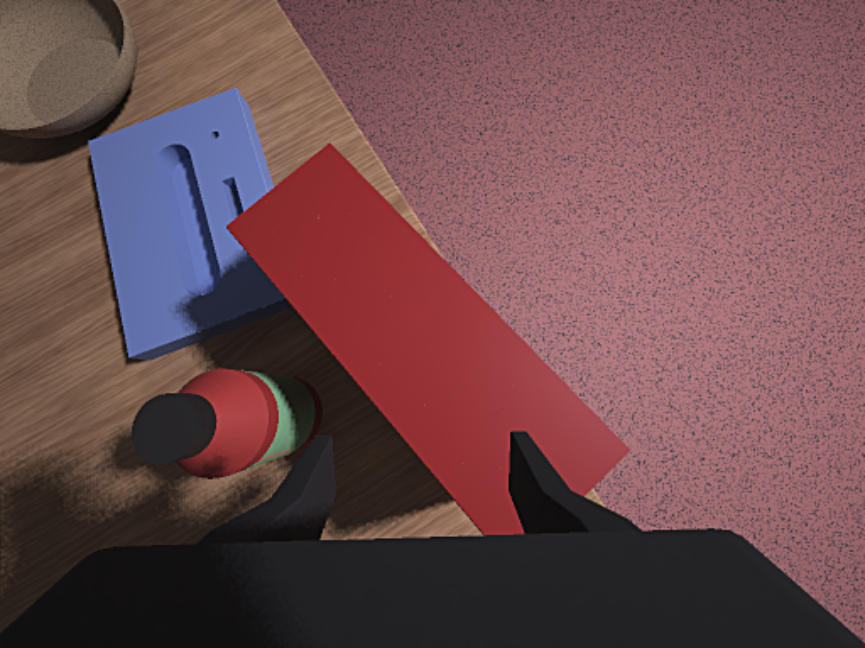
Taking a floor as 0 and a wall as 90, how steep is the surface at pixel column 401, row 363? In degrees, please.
0
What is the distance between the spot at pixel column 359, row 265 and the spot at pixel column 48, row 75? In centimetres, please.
42.1
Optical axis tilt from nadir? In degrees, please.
12
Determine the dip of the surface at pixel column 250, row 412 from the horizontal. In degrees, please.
56
